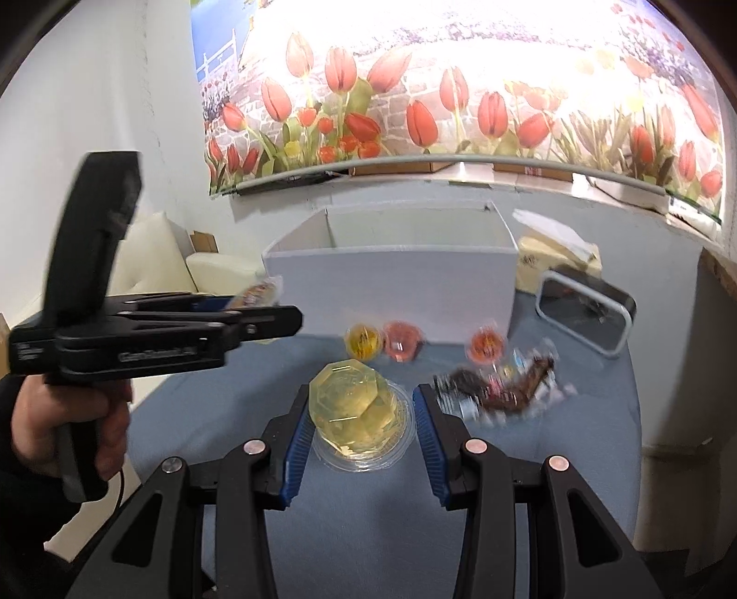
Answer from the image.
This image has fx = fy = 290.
viewer distance to the spot at (156,136) ... 94.5 centimeters
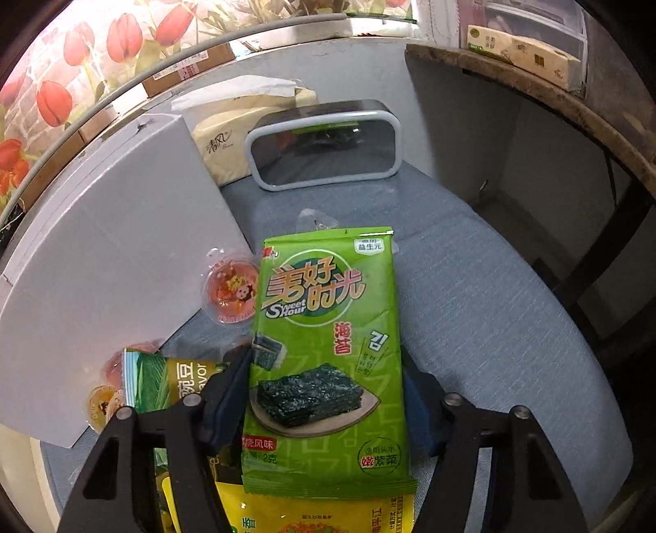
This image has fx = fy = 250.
viewer distance to the spot at (216,329) ... 15.9 centimeters
